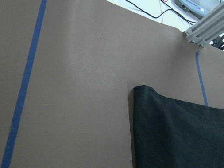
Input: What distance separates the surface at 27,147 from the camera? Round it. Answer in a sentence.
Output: Its depth is about 0.27 m.
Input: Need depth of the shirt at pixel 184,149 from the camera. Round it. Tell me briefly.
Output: Estimated at 0.39 m.
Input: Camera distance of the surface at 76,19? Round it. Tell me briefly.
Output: 0.40 m, roughly.
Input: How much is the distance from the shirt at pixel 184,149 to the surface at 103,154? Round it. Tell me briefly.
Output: Around 0.16 m.
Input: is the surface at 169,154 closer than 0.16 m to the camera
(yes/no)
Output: no
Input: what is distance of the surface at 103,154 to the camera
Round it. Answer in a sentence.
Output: The camera is 0.32 m from the surface at 103,154.
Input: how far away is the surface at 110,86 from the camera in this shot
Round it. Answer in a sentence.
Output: It's about 0.38 m away.
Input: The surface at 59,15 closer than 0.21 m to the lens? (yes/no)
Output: no
